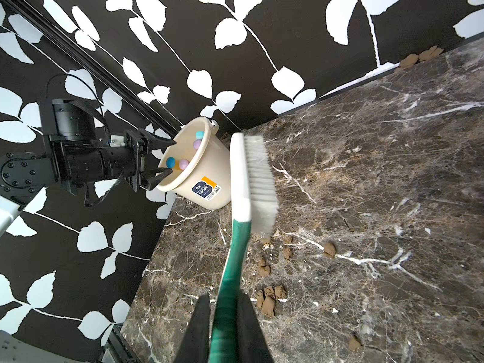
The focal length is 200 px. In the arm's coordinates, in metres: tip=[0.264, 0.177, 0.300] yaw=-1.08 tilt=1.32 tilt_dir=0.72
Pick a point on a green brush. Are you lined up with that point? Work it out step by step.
Green brush: at (255, 202)
Spot straight below the gripper: (222, 302)
Gap right in the image ≈ 0.020 m
Gap up in the image ≈ 0.050 m
Image right, in the arm's axes = (cos(yaw), sin(yaw)) = (cos(-1.08), sin(-1.08)) = (0.471, -0.882)
Image up, in the arm's axes = (-sin(yaw), cos(yaw)) = (0.882, 0.471)
Move = gap right × image right + gap up × image up = 0.020 × (0.471, -0.882) + 0.050 × (0.882, 0.471) = (0.054, 0.006) m
New position = tip + move = (0.264, 0.177) + (0.054, 0.006) = (0.318, 0.183) m
Length of the move = √(0.054² + 0.006²) = 0.054 m
Lined up (within 0.02 m)? 0.054 ≥ 0.02, so no
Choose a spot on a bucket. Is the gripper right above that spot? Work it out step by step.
Bucket: at (201, 183)
Spot straight below the gripper: (222, 302)
Gap right in the image ≈ -0.207 m
Gap up in the image ≈ 0.323 m
Image right, in the arm's axes = (cos(yaw), sin(yaw)) = (cos(-1.08), sin(-1.08)) = (0.471, -0.882)
Image up, in the arm's axes = (-sin(yaw), cos(yaw)) = (0.882, 0.471)
Move = gap right × image right + gap up × image up = -0.207 × (0.471, -0.882) + 0.323 × (0.882, 0.471) = (0.187, 0.335) m
New position = tip + move = (0.264, 0.177) + (0.187, 0.335) = (0.451, 0.512) m
Length of the move = √(0.187² + 0.335²) = 0.384 m
Lined up (within 0.02 m)? 0.384 ≥ 0.02, so no
